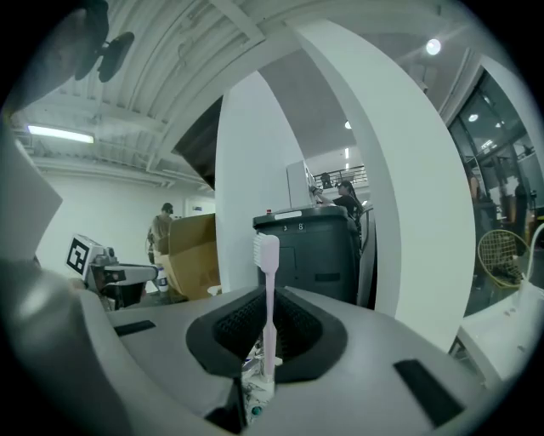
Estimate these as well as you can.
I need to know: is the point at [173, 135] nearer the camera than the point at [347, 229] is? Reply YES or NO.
NO
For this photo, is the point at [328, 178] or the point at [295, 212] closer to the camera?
The point at [295, 212]
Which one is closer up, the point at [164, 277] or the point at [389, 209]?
The point at [389, 209]
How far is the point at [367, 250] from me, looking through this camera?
Approximately 70.7 cm
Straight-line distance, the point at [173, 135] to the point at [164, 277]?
Approximately 173.1 cm
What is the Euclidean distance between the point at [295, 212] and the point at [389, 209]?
Approximately 37.0 cm
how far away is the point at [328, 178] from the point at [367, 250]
Approximately 515.0 cm
